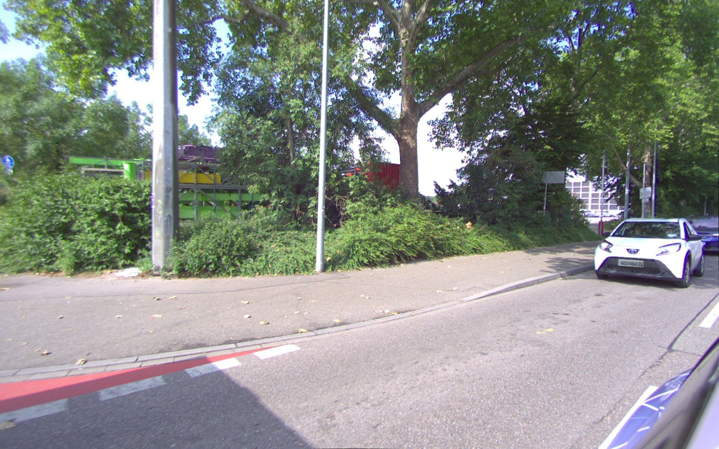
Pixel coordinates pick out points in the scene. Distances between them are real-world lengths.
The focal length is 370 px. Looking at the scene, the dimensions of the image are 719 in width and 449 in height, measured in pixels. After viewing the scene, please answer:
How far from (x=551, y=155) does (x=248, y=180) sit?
15.1 metres

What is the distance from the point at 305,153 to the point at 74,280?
5.57 m

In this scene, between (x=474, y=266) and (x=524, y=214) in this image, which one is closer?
(x=474, y=266)

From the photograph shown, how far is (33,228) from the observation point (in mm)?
7859

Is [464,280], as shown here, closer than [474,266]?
Yes

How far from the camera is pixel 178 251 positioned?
7422 millimetres

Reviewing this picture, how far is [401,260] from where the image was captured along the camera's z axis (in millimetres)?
10192

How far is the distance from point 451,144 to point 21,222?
18165mm

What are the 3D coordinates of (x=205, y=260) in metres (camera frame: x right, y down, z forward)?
(-3.06, 0.80, 7.63)

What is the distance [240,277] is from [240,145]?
3351mm

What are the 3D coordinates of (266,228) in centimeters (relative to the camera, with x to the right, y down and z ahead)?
(-223, 21, 940)

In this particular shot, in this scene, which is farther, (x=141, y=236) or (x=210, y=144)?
(x=210, y=144)

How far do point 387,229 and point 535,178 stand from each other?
10905 mm

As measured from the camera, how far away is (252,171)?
10226 millimetres

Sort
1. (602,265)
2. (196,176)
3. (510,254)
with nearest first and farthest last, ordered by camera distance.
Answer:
1. (602,265)
2. (510,254)
3. (196,176)

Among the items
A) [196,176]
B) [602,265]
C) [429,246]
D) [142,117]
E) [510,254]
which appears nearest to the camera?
[142,117]

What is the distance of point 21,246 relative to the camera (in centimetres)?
763

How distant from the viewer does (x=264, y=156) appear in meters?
10.4

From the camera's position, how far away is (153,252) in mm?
7346

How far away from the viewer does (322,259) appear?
8.70 meters

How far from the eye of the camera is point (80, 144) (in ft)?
69.3

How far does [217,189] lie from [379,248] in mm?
9442

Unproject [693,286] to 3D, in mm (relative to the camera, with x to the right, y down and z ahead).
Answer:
(7403, 1393, 8121)
